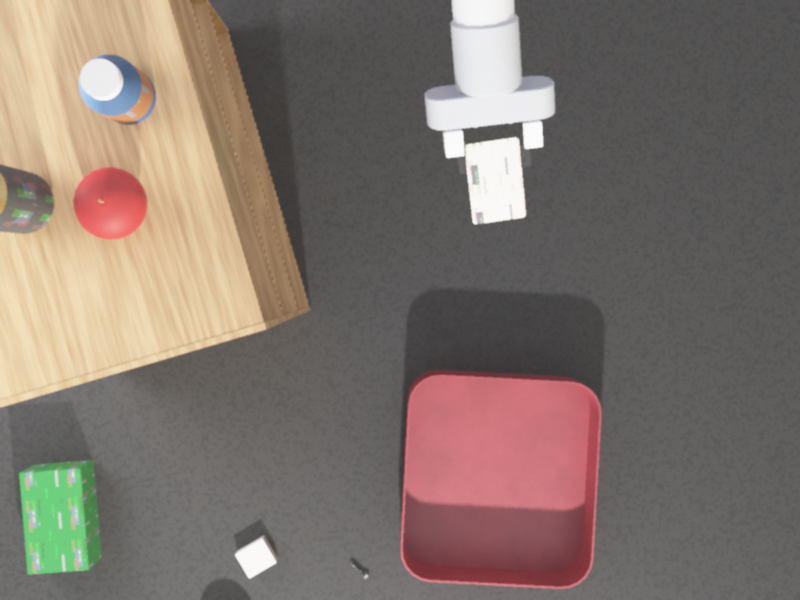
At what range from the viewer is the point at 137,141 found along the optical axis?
104.0 cm

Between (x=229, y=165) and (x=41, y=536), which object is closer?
(x=229, y=165)

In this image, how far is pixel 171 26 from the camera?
3.405 ft

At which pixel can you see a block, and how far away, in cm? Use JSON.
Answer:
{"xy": [256, 556], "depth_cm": 155.9}

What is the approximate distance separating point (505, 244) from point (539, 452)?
0.272 meters

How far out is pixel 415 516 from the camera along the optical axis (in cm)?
157.6

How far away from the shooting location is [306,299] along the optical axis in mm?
1567

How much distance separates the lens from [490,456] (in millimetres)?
1574

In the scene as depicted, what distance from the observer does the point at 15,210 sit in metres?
0.940

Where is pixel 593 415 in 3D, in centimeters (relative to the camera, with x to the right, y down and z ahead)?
(24.5, 14.6, 154.2)

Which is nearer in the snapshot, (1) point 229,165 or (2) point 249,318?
(2) point 249,318

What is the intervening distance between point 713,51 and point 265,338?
2.246 ft

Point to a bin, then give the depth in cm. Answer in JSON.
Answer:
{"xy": [500, 479], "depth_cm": 157.5}

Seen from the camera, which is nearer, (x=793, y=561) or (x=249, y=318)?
(x=249, y=318)

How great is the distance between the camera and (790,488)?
1.579 metres

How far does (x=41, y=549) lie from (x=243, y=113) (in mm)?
603

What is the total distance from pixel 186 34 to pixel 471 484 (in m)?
0.691

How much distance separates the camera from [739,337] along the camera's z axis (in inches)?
61.99

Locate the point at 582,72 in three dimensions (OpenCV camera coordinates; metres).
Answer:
(0.235, -0.292, 1.566)
